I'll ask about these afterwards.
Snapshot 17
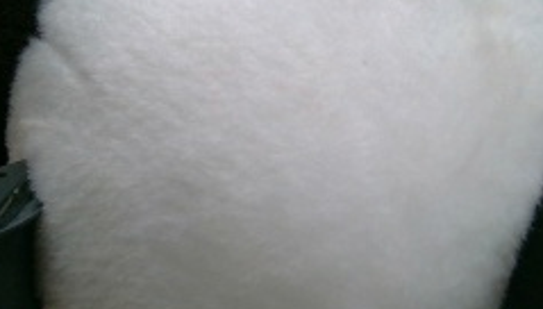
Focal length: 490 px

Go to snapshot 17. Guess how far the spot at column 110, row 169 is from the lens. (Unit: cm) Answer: 7.2 centimetres
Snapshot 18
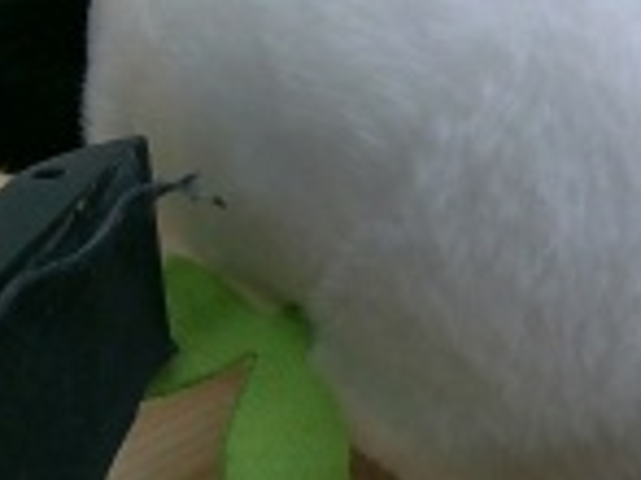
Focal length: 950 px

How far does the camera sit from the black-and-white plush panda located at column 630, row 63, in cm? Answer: 9.4 centimetres
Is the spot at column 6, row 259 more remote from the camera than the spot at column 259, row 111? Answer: No
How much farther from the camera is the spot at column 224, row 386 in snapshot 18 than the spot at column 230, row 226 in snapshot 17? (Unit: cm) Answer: 9.4 centimetres
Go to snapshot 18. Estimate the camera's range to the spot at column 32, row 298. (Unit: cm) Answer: 7.5 centimetres
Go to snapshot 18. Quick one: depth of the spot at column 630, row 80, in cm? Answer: 9.4 centimetres
